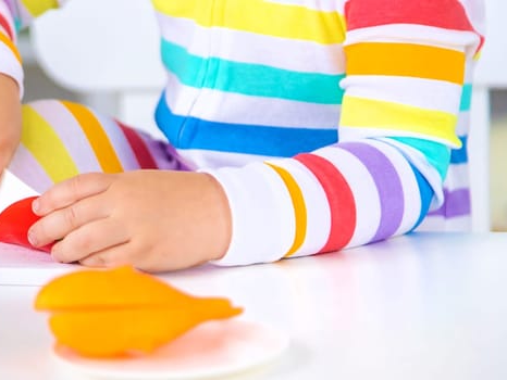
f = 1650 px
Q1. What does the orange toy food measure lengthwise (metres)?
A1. About 0.083 m

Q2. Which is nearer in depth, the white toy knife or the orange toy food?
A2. The orange toy food

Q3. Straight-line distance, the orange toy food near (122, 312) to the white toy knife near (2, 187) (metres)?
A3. About 0.306 m

